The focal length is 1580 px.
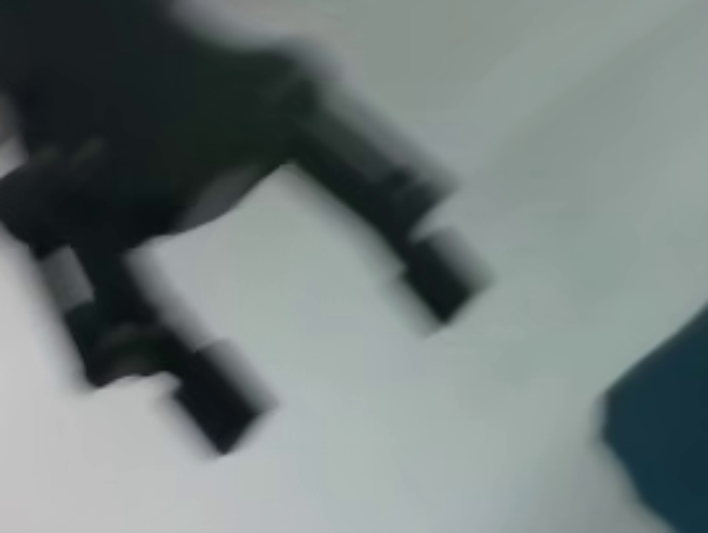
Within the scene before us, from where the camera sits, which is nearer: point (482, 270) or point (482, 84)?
point (482, 270)

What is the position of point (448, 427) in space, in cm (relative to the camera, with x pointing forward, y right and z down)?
(48.5, 2.9, 4.9)

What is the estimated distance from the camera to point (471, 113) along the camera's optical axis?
59.1 cm

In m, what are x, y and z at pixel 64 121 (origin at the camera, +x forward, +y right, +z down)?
(0.330, -0.058, -0.029)

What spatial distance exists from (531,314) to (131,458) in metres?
0.169

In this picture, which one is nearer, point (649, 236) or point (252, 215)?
point (649, 236)

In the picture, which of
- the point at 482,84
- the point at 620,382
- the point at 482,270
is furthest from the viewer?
the point at 482,84

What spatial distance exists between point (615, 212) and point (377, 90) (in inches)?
6.65

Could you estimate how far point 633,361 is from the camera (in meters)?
0.453

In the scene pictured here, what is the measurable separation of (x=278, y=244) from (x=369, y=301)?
0.073 meters

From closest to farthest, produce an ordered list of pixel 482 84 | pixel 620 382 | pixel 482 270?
1. pixel 620 382
2. pixel 482 270
3. pixel 482 84

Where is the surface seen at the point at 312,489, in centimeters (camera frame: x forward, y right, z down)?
(50.7, -1.3, 7.1)

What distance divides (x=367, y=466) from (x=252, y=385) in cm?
7.9

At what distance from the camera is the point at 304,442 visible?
0.526 meters

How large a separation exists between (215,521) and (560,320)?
13.5 centimetres

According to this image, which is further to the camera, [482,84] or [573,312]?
[482,84]

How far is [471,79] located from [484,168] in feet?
0.190

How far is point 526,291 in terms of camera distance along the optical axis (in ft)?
1.651

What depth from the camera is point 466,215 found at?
0.549 metres

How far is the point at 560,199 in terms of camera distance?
0.523 metres

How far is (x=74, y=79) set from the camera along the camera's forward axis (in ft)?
1.085

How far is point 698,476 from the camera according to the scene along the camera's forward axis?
0.409m

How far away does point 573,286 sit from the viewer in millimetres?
491
